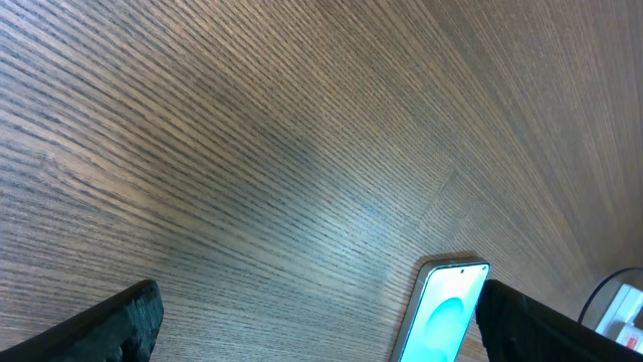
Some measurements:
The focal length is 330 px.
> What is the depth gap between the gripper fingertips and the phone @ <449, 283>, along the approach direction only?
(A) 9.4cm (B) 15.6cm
A
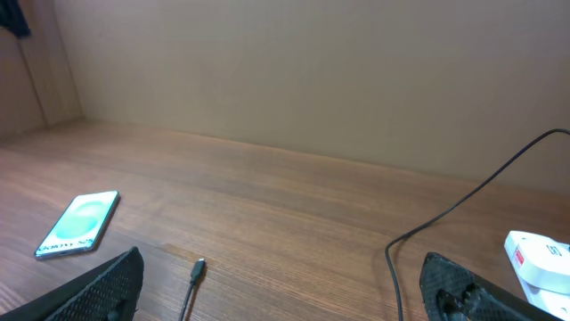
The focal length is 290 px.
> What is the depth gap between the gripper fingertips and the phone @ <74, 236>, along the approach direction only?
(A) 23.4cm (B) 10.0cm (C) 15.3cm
A
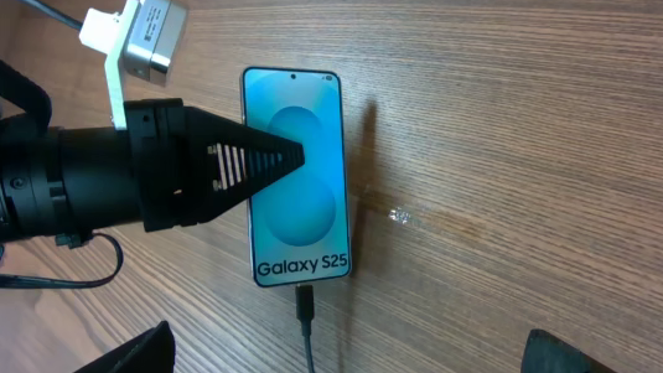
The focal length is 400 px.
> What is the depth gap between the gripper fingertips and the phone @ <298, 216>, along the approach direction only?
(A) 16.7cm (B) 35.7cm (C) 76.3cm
A
